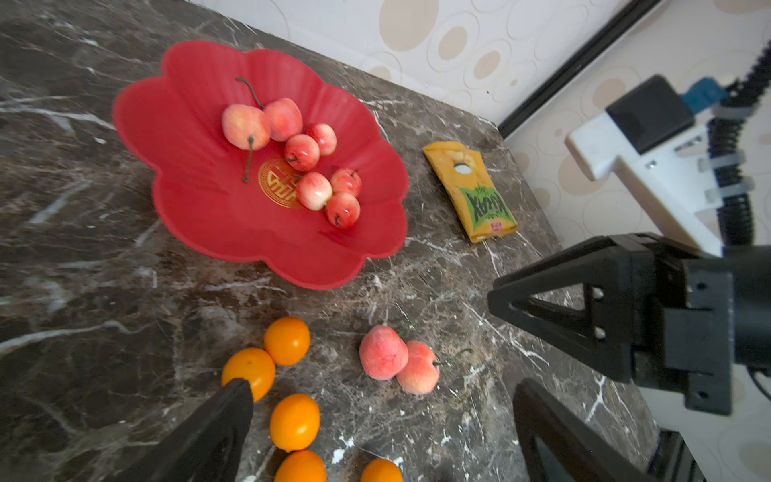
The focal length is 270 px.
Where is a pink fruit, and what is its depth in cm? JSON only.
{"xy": [384, 348], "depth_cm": 22.9}
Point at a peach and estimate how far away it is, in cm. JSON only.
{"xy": [419, 377], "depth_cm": 23.8}
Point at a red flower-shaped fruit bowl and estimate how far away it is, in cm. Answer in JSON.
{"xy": [242, 223], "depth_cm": 24.5}
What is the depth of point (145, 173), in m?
0.223
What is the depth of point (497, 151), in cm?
65.6
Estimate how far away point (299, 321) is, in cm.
21.3
